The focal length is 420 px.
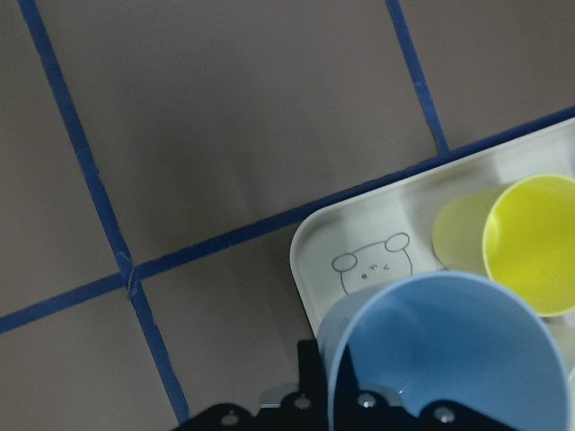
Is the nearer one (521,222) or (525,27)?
(521,222)

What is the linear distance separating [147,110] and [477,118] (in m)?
0.234

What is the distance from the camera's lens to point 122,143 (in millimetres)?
278

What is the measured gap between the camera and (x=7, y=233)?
10.68 inches

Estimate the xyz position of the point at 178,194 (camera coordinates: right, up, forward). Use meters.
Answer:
(-0.079, 0.014, 0.285)

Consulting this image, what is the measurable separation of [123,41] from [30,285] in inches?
6.77

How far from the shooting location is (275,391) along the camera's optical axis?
0.120 meters

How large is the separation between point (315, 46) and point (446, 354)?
8.43 inches

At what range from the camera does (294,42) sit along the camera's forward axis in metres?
0.290

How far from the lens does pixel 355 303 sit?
0.166 m

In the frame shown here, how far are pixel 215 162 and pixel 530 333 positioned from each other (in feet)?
0.685

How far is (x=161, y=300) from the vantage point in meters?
0.284

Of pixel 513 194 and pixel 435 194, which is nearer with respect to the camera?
pixel 513 194

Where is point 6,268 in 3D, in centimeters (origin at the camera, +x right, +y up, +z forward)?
(-18.7, -3.5, 27.2)

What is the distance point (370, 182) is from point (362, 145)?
2.7cm

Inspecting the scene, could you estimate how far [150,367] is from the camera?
28.5cm

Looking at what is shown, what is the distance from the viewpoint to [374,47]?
29.7cm

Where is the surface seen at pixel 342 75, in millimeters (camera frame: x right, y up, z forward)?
(34, 98, 295)

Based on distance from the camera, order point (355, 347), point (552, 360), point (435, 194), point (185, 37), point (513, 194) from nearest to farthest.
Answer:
point (552, 360) < point (355, 347) < point (513, 194) < point (185, 37) < point (435, 194)

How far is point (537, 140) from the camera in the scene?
0.310 m

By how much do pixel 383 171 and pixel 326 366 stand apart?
0.637ft

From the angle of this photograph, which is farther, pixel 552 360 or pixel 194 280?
pixel 194 280

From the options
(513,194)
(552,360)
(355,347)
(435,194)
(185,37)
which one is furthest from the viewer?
(435,194)
